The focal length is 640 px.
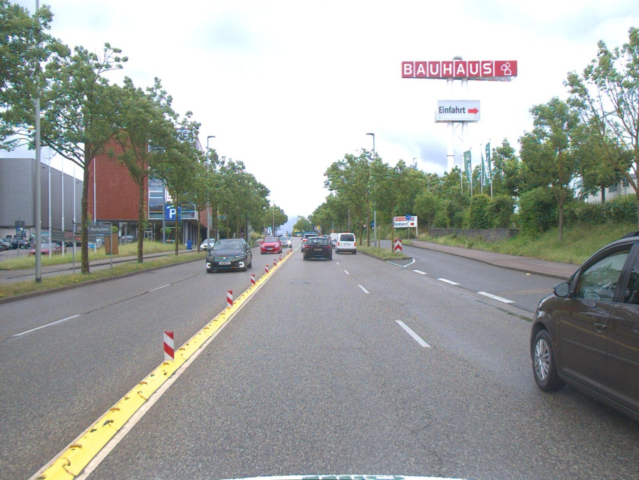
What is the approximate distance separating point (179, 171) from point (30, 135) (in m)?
19.0

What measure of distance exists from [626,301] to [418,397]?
2.07m

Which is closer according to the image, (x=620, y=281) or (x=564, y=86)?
(x=620, y=281)

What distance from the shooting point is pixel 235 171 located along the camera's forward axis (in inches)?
2512

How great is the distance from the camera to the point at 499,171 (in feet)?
188

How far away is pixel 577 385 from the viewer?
19.7 ft

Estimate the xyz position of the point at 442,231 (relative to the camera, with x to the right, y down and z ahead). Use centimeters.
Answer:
(1407, -97, 7397)

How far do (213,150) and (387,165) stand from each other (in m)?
18.7

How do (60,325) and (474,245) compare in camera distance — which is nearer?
(60,325)

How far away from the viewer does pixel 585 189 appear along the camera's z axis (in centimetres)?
3436

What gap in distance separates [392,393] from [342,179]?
187 ft

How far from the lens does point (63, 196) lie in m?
45.8

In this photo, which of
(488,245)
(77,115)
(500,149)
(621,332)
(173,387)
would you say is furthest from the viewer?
(500,149)

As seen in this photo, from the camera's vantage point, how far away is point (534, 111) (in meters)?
35.7

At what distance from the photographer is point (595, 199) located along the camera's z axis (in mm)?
40920

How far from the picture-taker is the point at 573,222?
3867 centimetres

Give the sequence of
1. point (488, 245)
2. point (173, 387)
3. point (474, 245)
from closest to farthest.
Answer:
point (173, 387), point (488, 245), point (474, 245)

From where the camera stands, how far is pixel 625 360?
16.7ft

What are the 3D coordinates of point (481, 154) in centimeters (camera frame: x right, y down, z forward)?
(1651, -828, 6576)

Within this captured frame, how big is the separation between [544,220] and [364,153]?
2666cm

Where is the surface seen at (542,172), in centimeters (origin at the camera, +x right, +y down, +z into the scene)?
(1268, -367, 3666)

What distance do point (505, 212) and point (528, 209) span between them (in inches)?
330

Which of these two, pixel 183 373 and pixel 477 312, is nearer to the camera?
pixel 183 373
